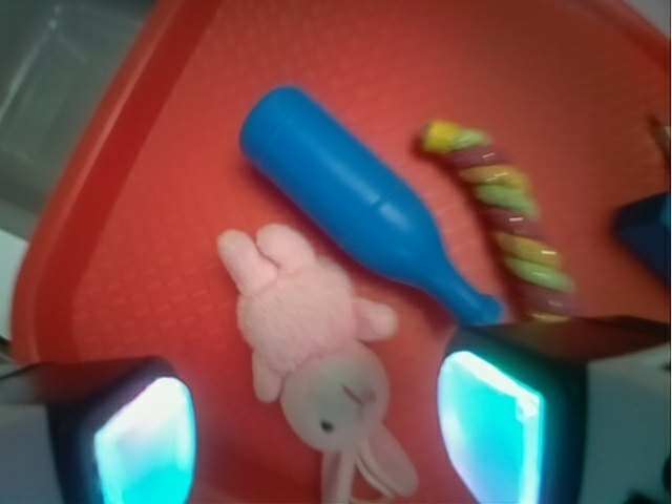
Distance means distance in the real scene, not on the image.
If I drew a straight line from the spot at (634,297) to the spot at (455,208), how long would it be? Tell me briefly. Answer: roughly 3.6 inches
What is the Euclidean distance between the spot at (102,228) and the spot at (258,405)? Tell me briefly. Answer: The distance is about 3.7 inches.
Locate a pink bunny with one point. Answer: (316,351)
